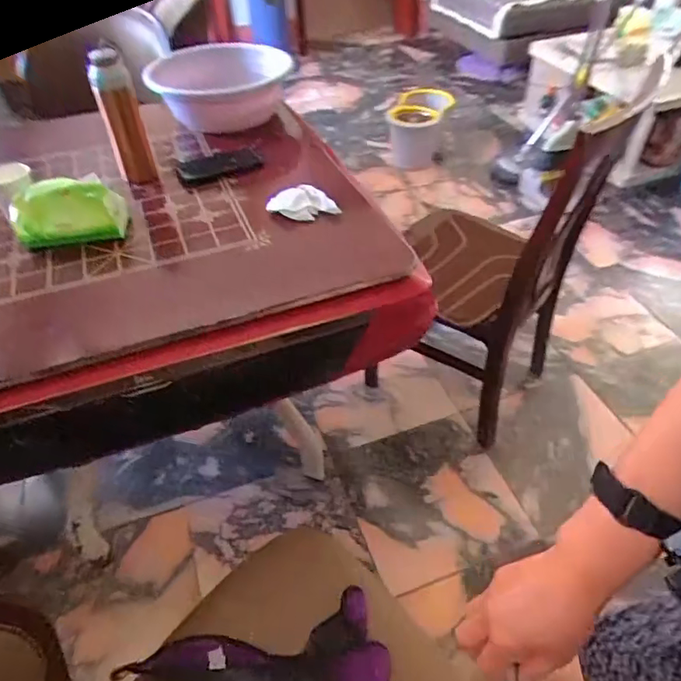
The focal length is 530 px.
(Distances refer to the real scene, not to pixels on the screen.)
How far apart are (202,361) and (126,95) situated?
0.51 metres

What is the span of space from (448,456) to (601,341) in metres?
0.77

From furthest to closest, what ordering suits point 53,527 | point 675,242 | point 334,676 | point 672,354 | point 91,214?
point 675,242 > point 672,354 > point 53,527 > point 91,214 > point 334,676

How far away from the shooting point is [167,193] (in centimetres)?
101.4

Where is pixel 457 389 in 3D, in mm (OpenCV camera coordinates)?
(385, 163, 1739)

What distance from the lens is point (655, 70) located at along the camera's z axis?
3.736 ft

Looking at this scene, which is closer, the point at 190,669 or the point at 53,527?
the point at 190,669

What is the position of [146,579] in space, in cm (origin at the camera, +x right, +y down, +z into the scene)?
(-47.7, 58.8, 129.9)

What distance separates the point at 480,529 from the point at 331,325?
843 millimetres

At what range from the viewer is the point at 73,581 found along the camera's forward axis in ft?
4.18

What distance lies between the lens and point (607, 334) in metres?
1.90

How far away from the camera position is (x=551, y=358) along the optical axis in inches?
71.13

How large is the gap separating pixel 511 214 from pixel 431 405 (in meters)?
1.36

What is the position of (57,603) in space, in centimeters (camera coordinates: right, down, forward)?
(-67.5, 62.7, 125.7)

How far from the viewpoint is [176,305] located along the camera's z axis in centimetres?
91.7

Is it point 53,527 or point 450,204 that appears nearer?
point 53,527

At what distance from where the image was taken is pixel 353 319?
808 mm

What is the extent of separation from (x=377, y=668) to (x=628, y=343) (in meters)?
1.55

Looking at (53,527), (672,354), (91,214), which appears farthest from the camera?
(672,354)

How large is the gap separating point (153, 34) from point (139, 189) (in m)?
0.75

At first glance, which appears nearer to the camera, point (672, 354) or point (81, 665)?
point (81, 665)

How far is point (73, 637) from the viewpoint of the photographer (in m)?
1.17

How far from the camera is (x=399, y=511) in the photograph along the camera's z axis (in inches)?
54.92
